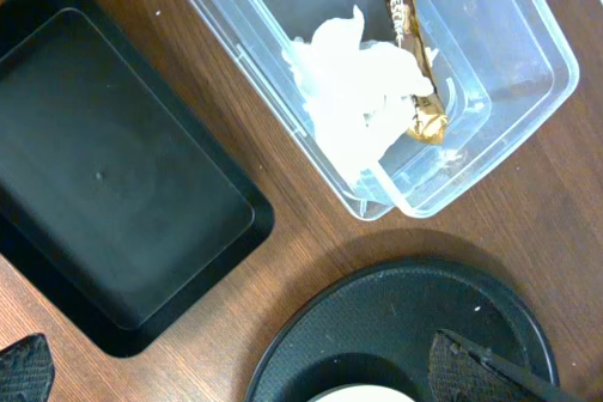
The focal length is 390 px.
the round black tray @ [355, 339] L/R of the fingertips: Right.
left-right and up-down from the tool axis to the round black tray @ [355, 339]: 11.5 centimetres right, 21.6 centimetres down.
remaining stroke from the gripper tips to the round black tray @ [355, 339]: 23.2 centimetres.
